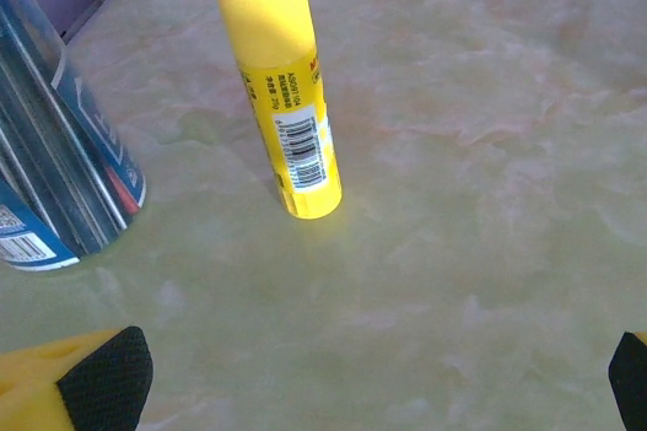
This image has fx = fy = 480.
Should the hand be moved left or right to match up with the yellow glue stick located at <284, 89>?
Options: left | right
left
Guess how far the yellow glue stick located at <284, 89> is from the lens.
Options: 16 cm | 63 cm | 31 cm | 8 cm
16 cm
Going by the picture from the wrist, should the gripper shift up or shift down to point at the yellow glue stick located at <284, 89>?
Options: down | up
up
